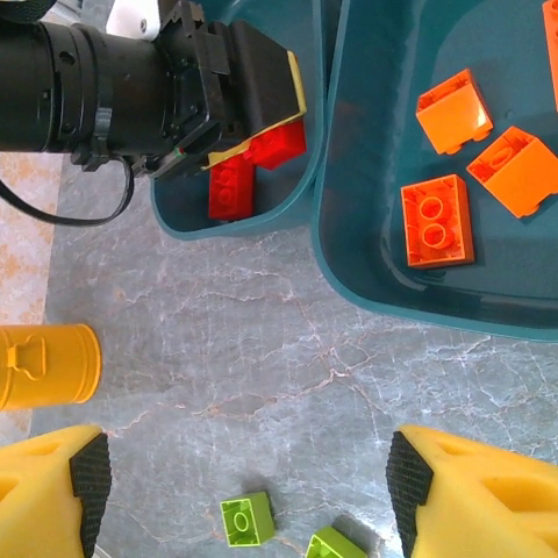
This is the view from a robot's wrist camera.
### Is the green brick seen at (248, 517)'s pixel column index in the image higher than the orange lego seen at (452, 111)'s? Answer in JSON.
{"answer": "no"}

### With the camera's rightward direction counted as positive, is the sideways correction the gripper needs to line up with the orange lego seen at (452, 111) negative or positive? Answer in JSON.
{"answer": "positive"}

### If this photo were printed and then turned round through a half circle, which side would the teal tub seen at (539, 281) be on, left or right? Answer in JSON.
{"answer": "left"}

